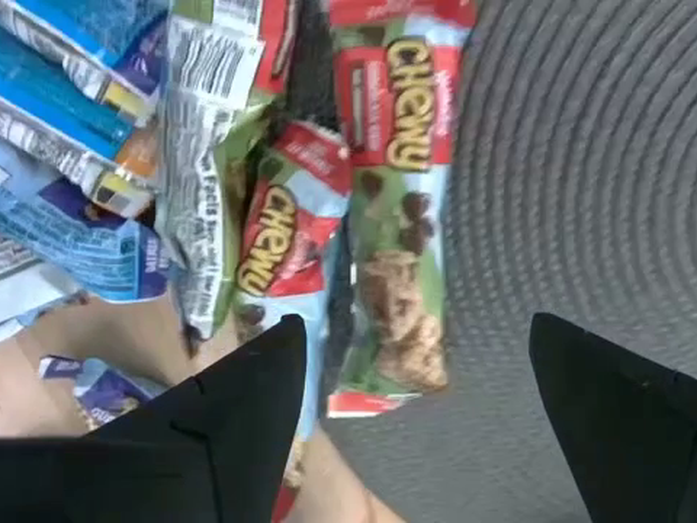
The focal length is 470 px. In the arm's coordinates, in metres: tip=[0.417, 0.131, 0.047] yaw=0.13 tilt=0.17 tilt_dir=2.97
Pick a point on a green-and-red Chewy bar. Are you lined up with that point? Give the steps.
Green-and-red Chewy bar: at (391, 276)
Spot straight below the gripper: (439, 288)
Error right in the image ≈ -0.013 m
Error up in the image ≈ 0.005 m
Image right, in the arm's axes = (cos(yaw), sin(yaw)) = (cos(0.13), sin(0.13)) = (0.992, 0.130)
Image up, in the arm's axes = (-sin(yaw), cos(yaw)) = (-0.130, 0.992)
Move = error right · image right + error up · image up = -0.013 · (0.992, 0.130) + 0.005 · (-0.130, 0.992) = (-0.014, 0.003) m
New position = tip + move = (0.417, 0.131) + (-0.014, 0.003) = (0.403, 0.134) m
Length of the move = √((-0.014)² + 0.003²) = 0.014 m
Lined up (within 0.02 m)? 0.014 < 0.02, so yes
